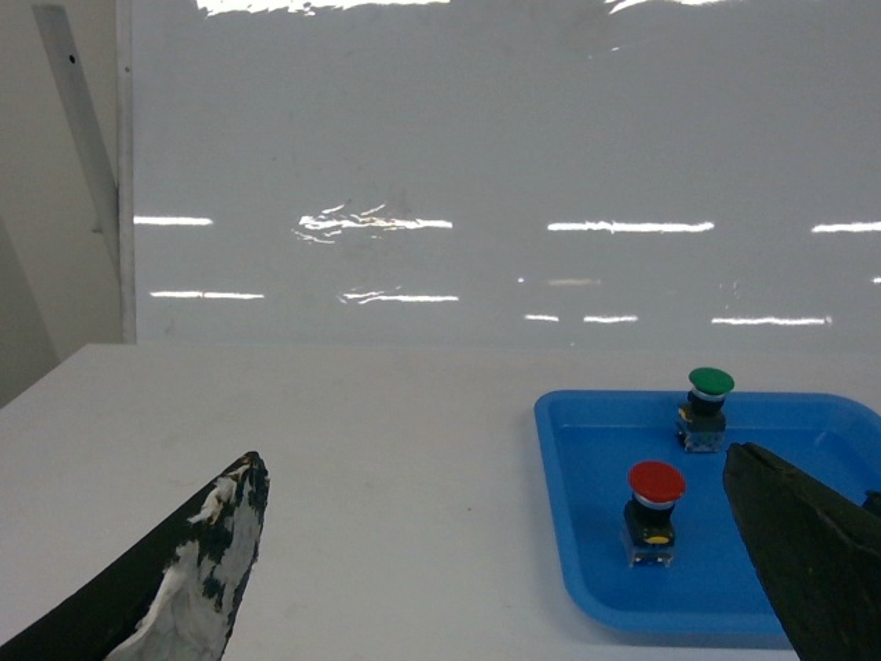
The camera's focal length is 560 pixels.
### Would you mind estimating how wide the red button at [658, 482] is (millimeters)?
Somewhere near 37 millimeters.

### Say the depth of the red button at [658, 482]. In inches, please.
Around 15.2 inches.

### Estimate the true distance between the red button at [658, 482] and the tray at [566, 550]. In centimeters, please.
8.1 centimeters or so.

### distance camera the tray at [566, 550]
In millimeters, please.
Its depth is about 393 millimeters.

